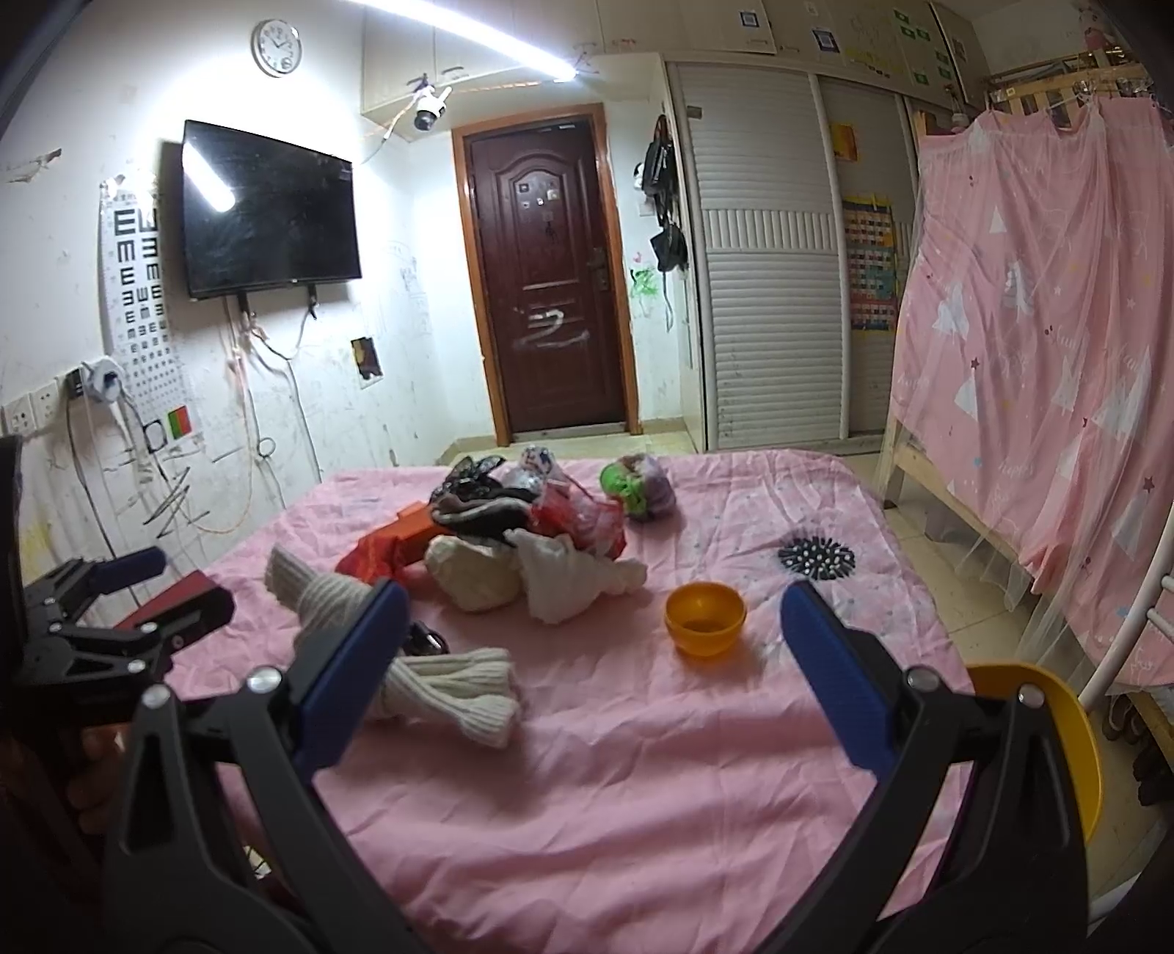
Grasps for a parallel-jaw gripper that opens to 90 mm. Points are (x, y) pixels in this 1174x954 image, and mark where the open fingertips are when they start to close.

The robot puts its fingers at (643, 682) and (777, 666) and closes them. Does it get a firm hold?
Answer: No

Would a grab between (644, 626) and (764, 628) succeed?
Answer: Yes

